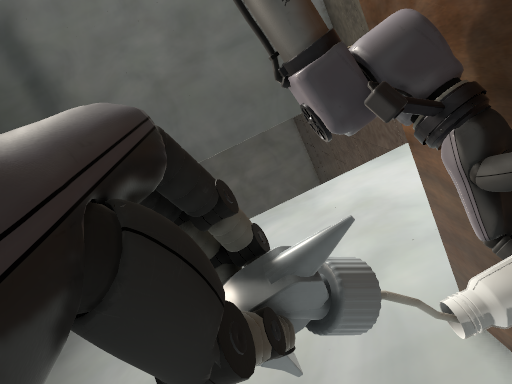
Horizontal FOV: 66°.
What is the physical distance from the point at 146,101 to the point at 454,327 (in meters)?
2.847

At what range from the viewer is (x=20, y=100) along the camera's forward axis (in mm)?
2754

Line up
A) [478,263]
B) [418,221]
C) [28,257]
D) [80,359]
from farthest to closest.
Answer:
1. [80,359]
2. [418,221]
3. [478,263]
4. [28,257]

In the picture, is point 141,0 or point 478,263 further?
point 141,0

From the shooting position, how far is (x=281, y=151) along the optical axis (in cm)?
629.3

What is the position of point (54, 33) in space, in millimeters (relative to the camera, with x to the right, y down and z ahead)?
(-1362, -1071, 2677)

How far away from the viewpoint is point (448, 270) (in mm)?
877

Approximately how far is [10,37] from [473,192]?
10.270 ft

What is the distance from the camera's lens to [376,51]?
34.1 cm

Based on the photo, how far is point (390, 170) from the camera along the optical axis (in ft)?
5.034

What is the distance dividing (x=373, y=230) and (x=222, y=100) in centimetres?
200.6

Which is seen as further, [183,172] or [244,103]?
[244,103]

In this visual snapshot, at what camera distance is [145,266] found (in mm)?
76

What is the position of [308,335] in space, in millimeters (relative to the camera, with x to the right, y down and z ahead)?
(117, 320, 884)

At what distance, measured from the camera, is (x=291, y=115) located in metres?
3.012

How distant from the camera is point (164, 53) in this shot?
109.95 inches

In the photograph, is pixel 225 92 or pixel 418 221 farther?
pixel 225 92

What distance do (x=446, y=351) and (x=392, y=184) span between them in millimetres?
796

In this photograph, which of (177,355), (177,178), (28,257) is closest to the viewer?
(28,257)

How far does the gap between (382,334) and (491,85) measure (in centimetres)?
55.9

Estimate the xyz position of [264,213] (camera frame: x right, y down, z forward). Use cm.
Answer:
(3.7, 9.3, 171.2)

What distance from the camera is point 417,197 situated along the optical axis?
124.3 cm

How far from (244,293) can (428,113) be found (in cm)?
24.5
